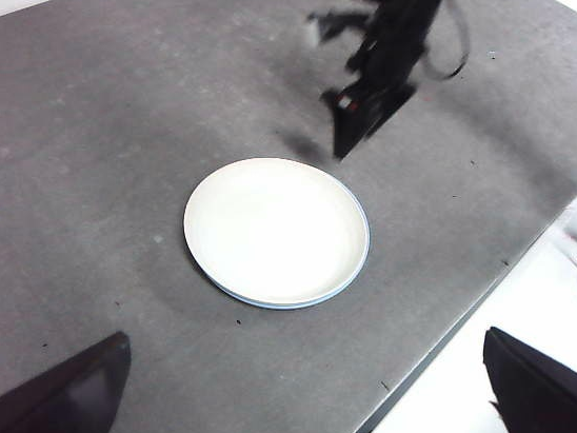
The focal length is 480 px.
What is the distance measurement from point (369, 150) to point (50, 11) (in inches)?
21.59

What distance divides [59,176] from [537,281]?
0.577 metres

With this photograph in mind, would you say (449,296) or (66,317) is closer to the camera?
(66,317)

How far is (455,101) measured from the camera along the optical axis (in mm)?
730

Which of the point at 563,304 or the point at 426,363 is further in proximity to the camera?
the point at 563,304

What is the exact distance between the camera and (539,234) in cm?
59.0

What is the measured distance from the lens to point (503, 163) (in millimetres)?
660

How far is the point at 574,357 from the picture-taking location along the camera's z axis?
0.494m

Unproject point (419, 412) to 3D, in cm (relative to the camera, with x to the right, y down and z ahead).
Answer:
(12.6, 18.8, 45.2)

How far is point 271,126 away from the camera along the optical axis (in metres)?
0.665

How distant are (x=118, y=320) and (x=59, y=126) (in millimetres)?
293

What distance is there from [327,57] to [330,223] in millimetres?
334

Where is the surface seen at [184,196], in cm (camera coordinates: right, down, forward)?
(-12.4, -2.4, 58.2)

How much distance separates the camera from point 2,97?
655 millimetres

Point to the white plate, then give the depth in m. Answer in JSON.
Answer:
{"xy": [277, 231], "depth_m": 0.559}

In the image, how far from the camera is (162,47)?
2.451 ft

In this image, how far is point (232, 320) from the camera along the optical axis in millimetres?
491

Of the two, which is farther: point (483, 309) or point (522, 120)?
point (522, 120)
